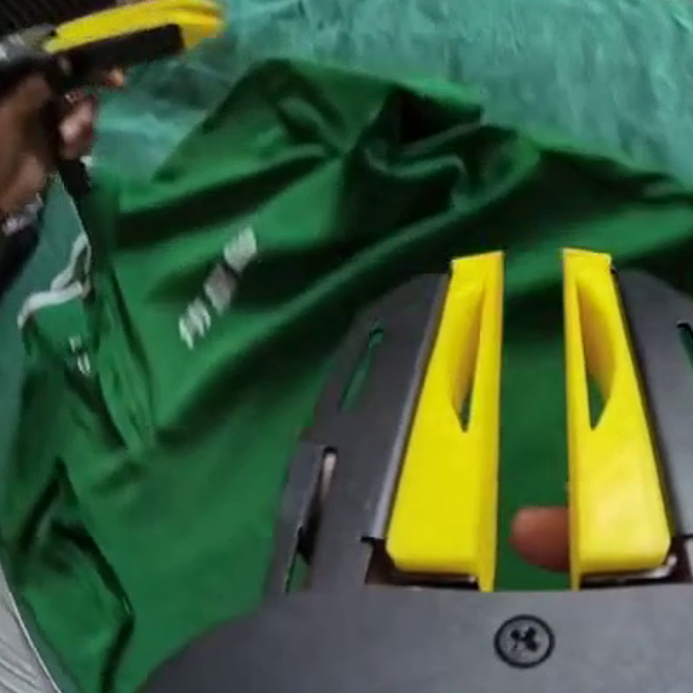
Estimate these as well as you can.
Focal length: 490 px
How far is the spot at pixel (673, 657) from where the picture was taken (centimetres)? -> 4.0cm.
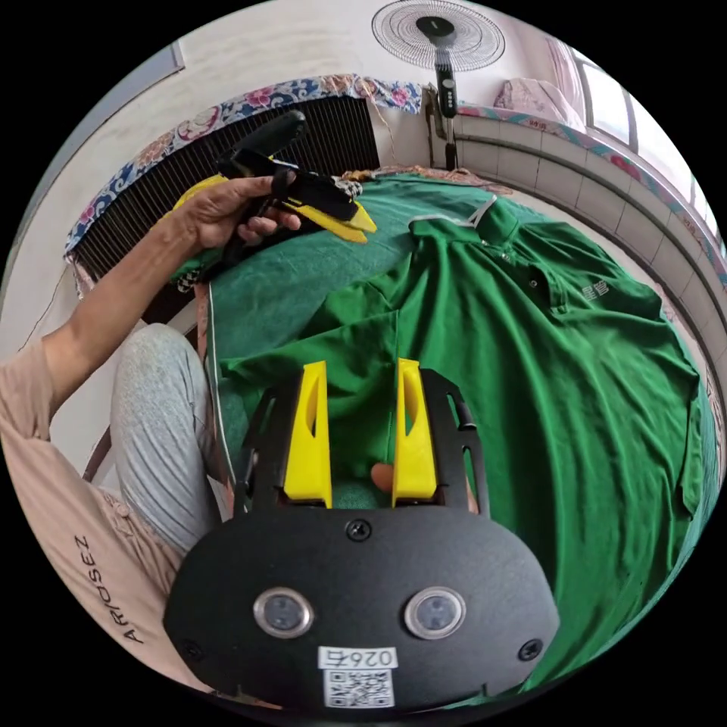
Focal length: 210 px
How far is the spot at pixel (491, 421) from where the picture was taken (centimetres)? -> 18.5cm.
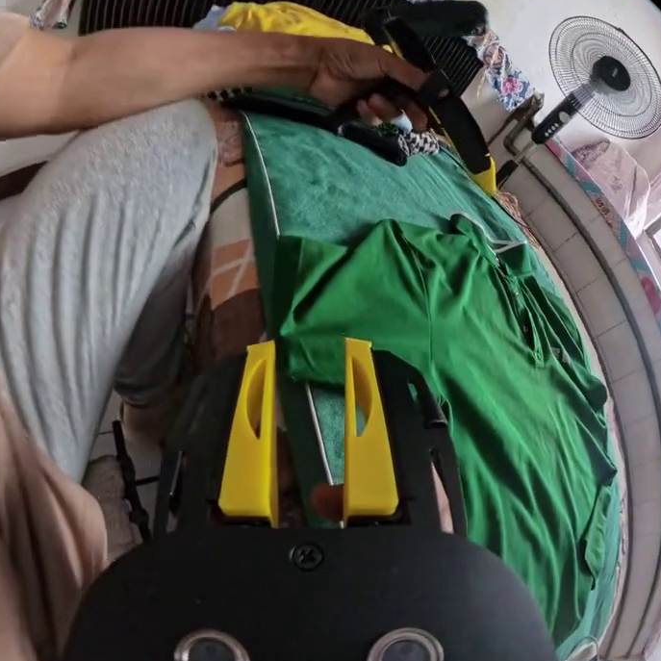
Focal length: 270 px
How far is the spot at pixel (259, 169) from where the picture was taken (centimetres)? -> 35.7cm.
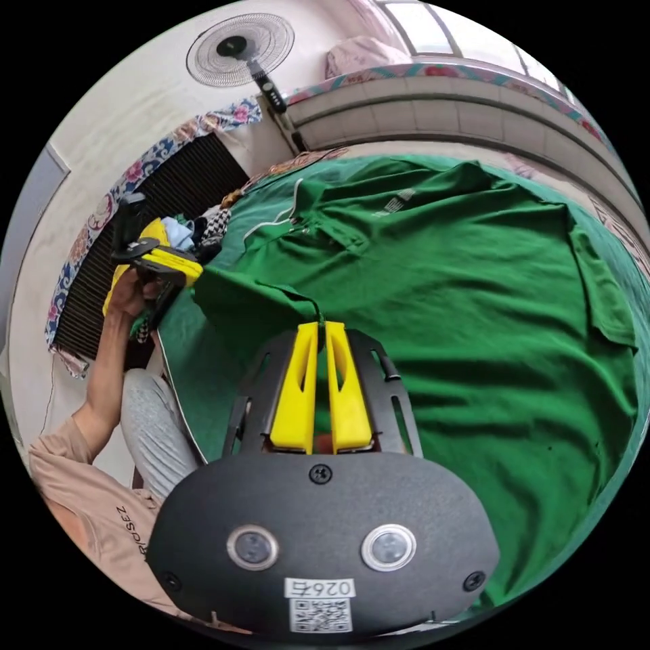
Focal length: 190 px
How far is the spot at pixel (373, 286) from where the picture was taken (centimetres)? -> 26.7cm.
